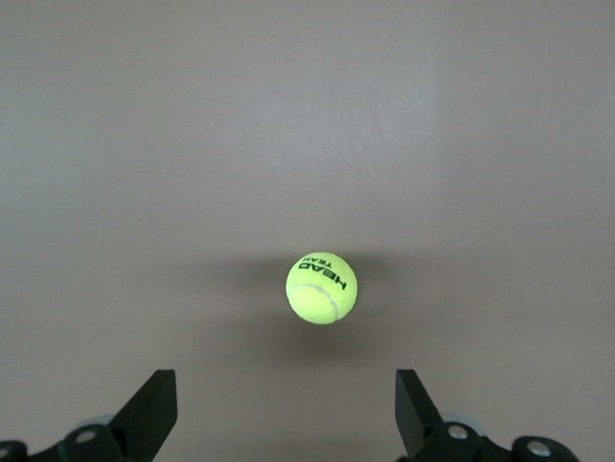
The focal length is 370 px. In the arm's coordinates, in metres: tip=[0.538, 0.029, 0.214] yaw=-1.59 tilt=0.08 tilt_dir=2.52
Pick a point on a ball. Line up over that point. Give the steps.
Ball: pixel (322, 288)
Where the gripper would land: (307, 277)
Offset right in the picture ≈ 0.013 m
Offset up in the picture ≈ -0.009 m
Picture right, in the arm's axes = (cos(yaw), sin(yaw)) = (cos(-1.59), sin(-1.59)) = (-0.019, -1.000)
Picture up, in the arm's axes = (-sin(yaw), cos(yaw)) = (1.000, -0.019)
Move = offset right × picture right + offset up × picture up = 0.013 × (-0.019, -1.000) + (-0.009) × (1.000, -0.019) = (-0.009, -0.013) m
Target = tip + move = (0.538, 0.029) + (-0.009, -0.013) = (0.529, 0.016) m
Distance to move = √((-0.009)² + (-0.013)²) = 0.016 m
Lined up already (within 0.02 m)? 0.016 < 0.02, so yes
